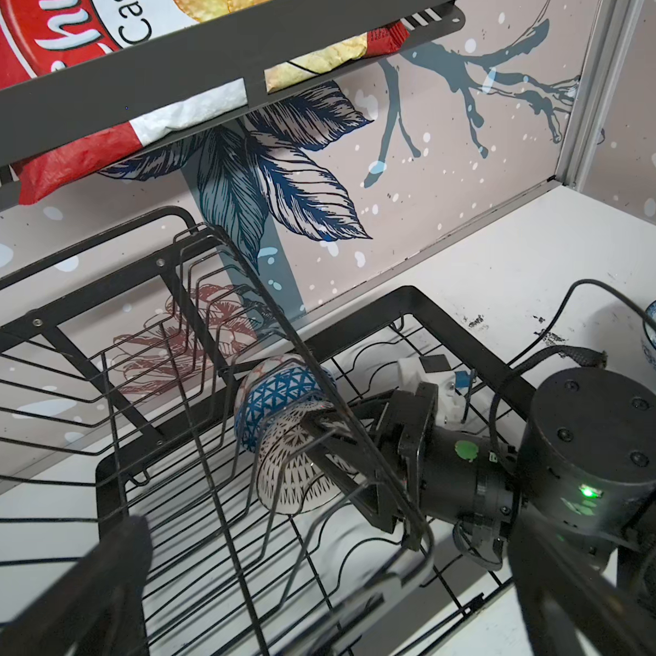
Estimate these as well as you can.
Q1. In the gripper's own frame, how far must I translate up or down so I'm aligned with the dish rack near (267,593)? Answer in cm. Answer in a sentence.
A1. Move the gripper 26.1 cm down.

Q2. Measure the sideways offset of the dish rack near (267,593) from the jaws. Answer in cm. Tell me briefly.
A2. Should be 4.9 cm to the left.

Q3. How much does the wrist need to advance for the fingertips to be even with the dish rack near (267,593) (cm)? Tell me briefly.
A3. Approximately 13.0 cm.

